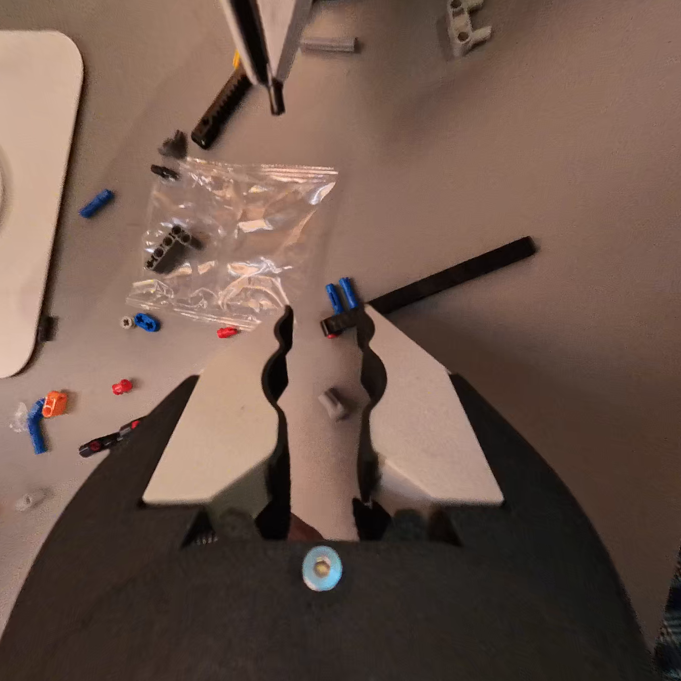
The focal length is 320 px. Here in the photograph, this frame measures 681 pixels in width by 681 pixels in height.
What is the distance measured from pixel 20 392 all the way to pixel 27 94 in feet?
0.641

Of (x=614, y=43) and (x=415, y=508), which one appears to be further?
(x=614, y=43)

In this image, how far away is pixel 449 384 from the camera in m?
0.092

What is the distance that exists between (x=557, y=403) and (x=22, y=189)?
0.335 metres

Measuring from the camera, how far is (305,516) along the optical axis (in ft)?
0.558

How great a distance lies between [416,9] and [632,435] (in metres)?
0.224

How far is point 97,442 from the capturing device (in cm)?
17.0

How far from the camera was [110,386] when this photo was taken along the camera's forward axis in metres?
0.193

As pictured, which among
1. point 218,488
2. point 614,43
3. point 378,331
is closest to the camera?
point 218,488

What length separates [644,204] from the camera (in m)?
0.147

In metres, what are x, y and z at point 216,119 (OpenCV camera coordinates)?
(-0.068, -0.121, 0.177)

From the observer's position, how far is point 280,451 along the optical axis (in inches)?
2.83

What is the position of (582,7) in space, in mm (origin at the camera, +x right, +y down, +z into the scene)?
(108, -149, 153)

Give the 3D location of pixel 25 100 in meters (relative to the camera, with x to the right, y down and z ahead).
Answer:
(-0.206, -0.157, 0.204)

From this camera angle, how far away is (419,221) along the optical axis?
0.536 ft

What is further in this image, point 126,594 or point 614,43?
point 614,43

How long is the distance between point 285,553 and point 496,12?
0.232m

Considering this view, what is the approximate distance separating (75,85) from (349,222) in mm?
201

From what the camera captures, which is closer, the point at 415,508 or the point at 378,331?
the point at 415,508

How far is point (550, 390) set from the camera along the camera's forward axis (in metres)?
0.152

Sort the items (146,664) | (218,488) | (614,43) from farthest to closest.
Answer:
(614,43) → (218,488) → (146,664)

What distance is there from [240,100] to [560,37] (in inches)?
6.21

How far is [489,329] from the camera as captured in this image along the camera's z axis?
6.17 inches
